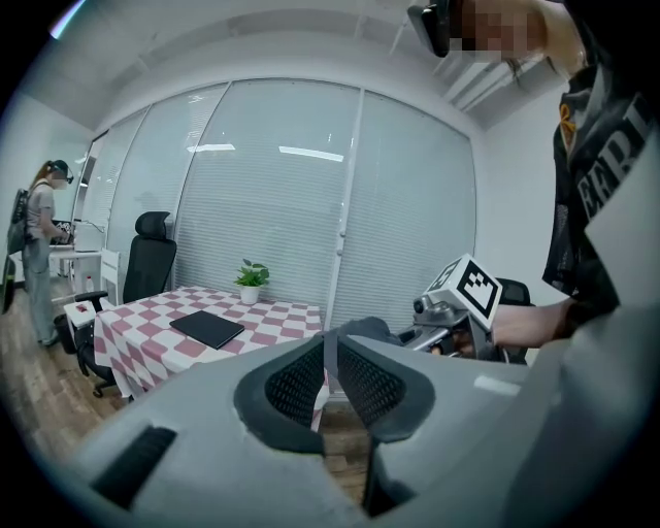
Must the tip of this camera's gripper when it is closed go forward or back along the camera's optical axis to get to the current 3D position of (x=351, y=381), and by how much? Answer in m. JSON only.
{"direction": "back", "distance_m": 0.025}

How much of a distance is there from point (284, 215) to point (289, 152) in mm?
409

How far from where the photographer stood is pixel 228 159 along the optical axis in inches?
31.10

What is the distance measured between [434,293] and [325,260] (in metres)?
0.734

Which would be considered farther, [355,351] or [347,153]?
[347,153]

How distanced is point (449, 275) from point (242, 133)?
1302 mm

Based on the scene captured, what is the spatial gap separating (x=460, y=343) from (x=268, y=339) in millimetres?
502

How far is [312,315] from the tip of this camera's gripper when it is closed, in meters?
0.668

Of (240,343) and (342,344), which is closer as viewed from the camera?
(342,344)

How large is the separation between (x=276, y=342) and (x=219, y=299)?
1.543 feet

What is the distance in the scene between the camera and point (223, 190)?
2.633ft

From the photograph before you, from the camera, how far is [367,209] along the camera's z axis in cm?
88.5

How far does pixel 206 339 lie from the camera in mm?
350

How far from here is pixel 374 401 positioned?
0.062m

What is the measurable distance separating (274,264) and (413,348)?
0.833m

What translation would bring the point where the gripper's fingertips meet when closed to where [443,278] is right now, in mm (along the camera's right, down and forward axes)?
(137, -32, 63)

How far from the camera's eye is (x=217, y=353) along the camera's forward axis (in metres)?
0.326

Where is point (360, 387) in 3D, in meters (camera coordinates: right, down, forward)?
(0.017, 0.073, 0.075)

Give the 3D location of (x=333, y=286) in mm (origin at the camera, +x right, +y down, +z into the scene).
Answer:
(18, 138, 878)

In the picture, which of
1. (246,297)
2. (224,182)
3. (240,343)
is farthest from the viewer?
(224,182)

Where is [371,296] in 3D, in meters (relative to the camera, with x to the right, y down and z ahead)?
(0.251, 0.210, 0.916)

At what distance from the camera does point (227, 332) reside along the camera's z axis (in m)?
0.418

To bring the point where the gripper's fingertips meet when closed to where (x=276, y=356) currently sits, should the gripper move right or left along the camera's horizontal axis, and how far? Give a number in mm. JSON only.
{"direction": "left", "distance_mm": 36}

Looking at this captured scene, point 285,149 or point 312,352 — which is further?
point 285,149

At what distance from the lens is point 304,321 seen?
0.655 meters

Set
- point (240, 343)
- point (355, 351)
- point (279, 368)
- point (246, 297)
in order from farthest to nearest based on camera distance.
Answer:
1. point (246, 297)
2. point (240, 343)
3. point (355, 351)
4. point (279, 368)

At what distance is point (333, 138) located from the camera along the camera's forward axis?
841mm
